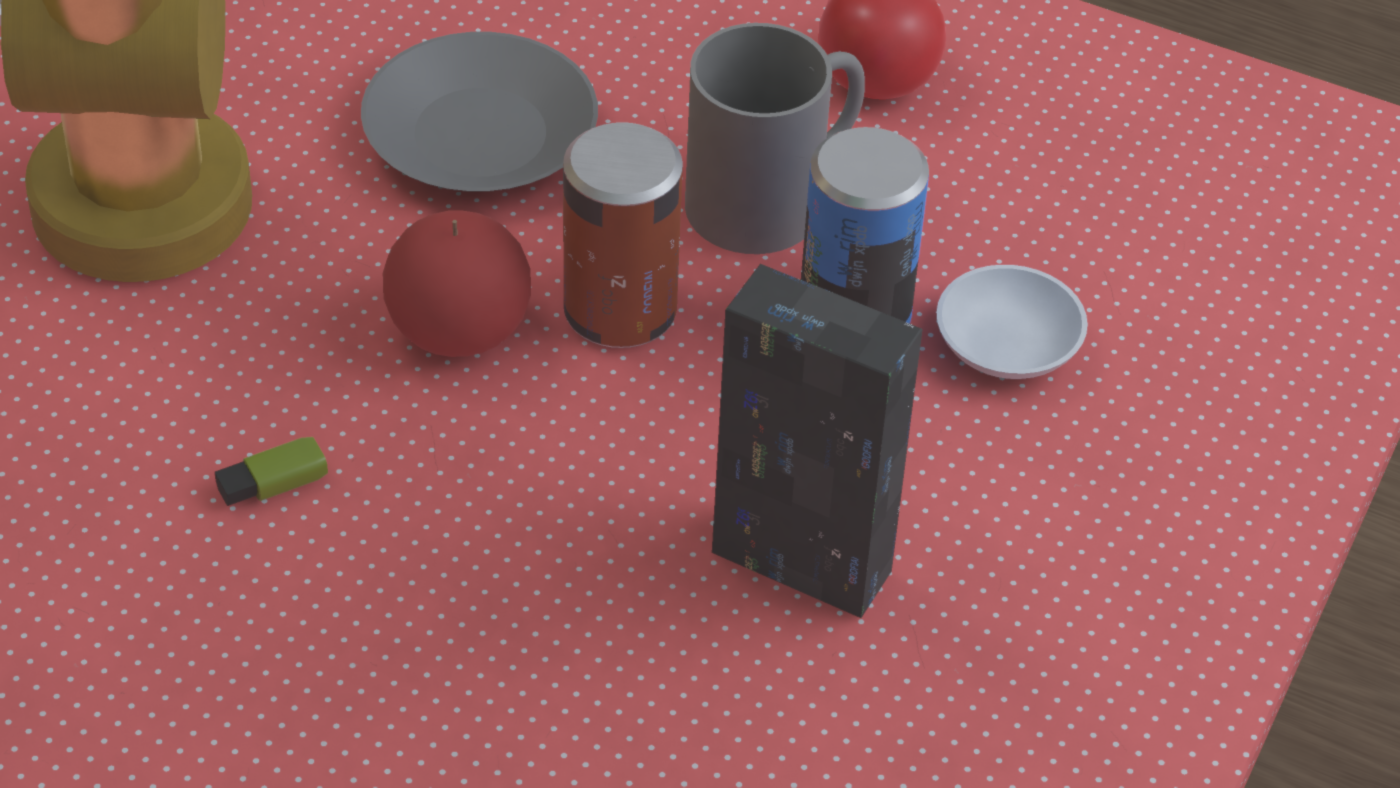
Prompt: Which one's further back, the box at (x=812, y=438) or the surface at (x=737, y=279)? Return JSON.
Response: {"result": "surface at (x=737, y=279)"}

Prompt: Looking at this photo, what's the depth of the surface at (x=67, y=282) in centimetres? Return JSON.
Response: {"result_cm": 174}

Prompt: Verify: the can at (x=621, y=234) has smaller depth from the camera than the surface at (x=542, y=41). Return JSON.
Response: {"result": true}

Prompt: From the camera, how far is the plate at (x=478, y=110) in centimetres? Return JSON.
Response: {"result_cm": 185}

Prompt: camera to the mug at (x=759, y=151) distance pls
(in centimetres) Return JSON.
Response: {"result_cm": 171}

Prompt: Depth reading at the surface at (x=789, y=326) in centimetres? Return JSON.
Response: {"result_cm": 147}

